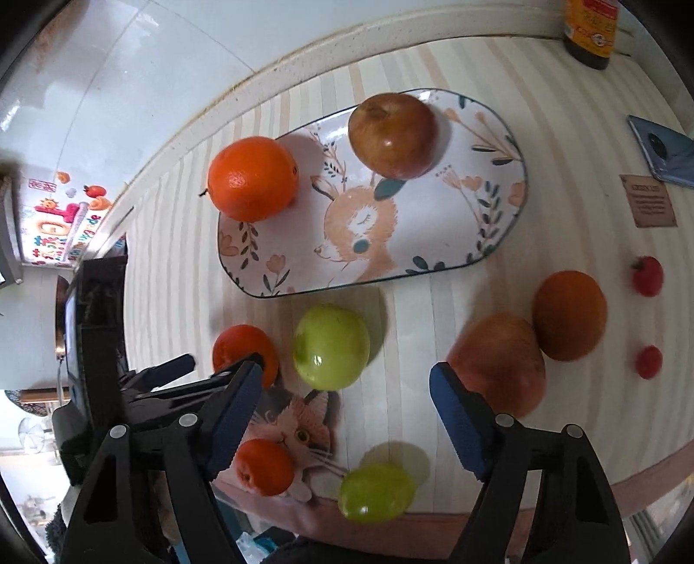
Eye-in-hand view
| the striped table located at (x=173, y=277) or the spot at pixel (x=547, y=397) in front | spot at pixel (x=547, y=397) |
| the spot at pixel (x=516, y=159) distance from viewpoint (millimeters) | 139 |
| farther from lens, the spot at pixel (x=358, y=233) or the spot at pixel (x=381, y=143) | spot at pixel (x=358, y=233) |
| camera-to-spot at pixel (x=374, y=408) distance (millimeters) | 200 |
| more remote of the spot at pixel (x=181, y=186) and the spot at pixel (x=393, y=339) | spot at pixel (x=181, y=186) |
